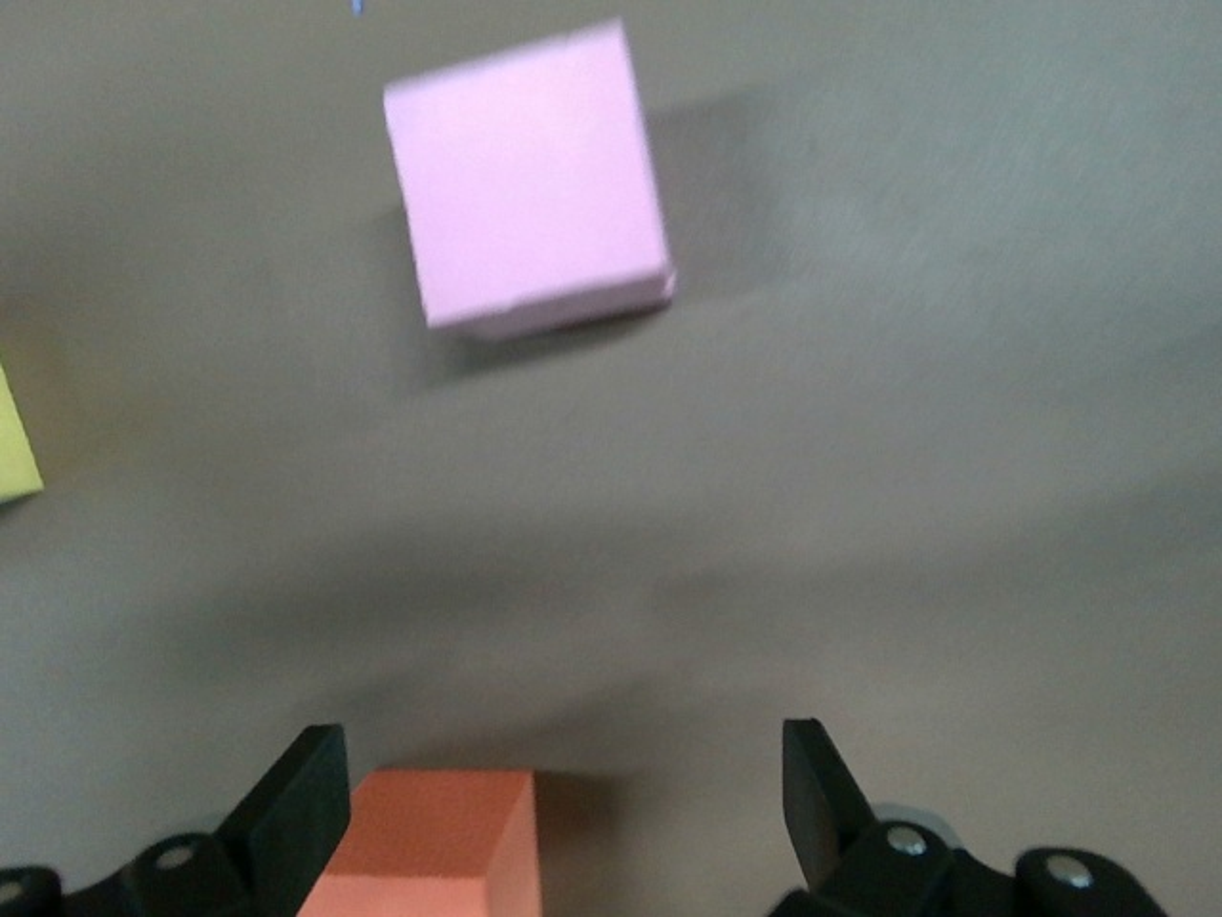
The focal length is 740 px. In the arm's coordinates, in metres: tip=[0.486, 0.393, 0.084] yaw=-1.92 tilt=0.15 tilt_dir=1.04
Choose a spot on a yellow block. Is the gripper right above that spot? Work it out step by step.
Yellow block: pixel (20, 472)
Spot straight below the gripper: (620, 614)
Gap right in the picture ≈ -0.221 m
Gap up in the picture ≈ 0.048 m
Picture right, in the arm's axes = (cos(yaw), sin(yaw)) = (cos(-1.92), sin(-1.92)) = (-0.342, -0.940)
Picture up, in the arm's axes = (-sin(yaw), cos(yaw)) = (0.940, -0.342)
Move = gap right · picture right + gap up · picture up = -0.221 · (-0.342, -0.940) + 0.048 · (0.940, -0.342) = (0.121, 0.191) m
Goal = tip + move = (0.486, 0.393) + (0.121, 0.191) = (0.607, 0.584) m
Distance to move = √(0.121² + 0.191²) = 0.226 m
Lined up (within 0.02 m)? 0.226 ≥ 0.02, so no
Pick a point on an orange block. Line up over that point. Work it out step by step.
Orange block: pixel (440, 841)
Spot straight below the gripper: (620, 614)
Gap right in the picture ≈ -0.052 m
Gap up in the picture ≈ -0.062 m
Picture right, in the arm's axes = (cos(yaw), sin(yaw)) = (cos(-1.92), sin(-1.92)) = (-0.342, -0.940)
Picture up, in the arm's axes = (-sin(yaw), cos(yaw)) = (0.940, -0.342)
Move = gap right · picture right + gap up · picture up = -0.052 · (-0.342, -0.940) + (-0.062) · (0.940, -0.342) = (-0.040, 0.070) m
Goal = tip + move = (0.486, 0.393) + (-0.040, 0.070) = (0.446, 0.463) m
Distance to move = √((-0.040)² + 0.070²) = 0.081 m
Lined up to begin with (within 0.02 m)? 0.081 ≥ 0.02, so no
